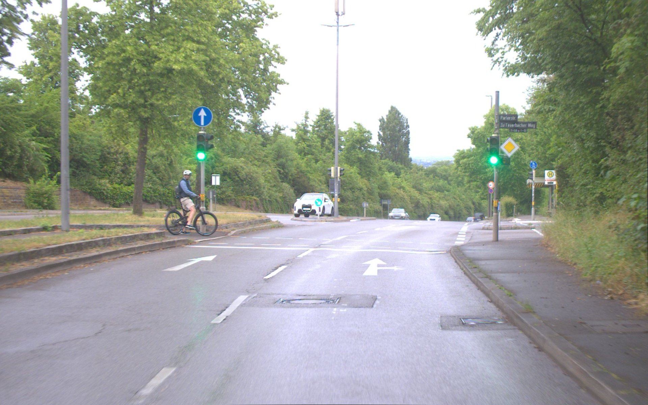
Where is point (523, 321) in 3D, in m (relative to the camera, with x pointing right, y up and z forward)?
(2.19, -1.33, 12.56)

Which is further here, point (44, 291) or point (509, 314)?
point (44, 291)

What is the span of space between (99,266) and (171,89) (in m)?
14.4

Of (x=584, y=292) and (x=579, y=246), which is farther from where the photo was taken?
(x=579, y=246)

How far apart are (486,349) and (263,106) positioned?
32.3m

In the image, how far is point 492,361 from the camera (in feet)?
32.6

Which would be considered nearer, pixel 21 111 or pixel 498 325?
pixel 498 325

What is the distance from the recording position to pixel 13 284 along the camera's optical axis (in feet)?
51.8

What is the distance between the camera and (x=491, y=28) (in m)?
28.3

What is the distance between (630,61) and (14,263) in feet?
43.8

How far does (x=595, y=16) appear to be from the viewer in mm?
24884

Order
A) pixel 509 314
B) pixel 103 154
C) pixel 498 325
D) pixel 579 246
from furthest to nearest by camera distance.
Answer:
pixel 103 154
pixel 579 246
pixel 509 314
pixel 498 325

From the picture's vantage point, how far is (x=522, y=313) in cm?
1278

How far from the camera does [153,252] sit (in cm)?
2466

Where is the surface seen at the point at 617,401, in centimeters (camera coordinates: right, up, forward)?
(195, -133, 763)

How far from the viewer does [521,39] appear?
28.1 metres

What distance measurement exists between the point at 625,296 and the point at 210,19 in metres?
25.3

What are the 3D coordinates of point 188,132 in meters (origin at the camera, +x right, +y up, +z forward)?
(-4.41, 2.17, 38.25)

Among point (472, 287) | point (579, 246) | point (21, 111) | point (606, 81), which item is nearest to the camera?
point (472, 287)

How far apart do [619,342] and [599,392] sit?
185cm

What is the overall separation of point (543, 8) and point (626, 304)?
1205cm

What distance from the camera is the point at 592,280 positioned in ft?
48.9

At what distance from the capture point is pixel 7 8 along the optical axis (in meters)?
15.8
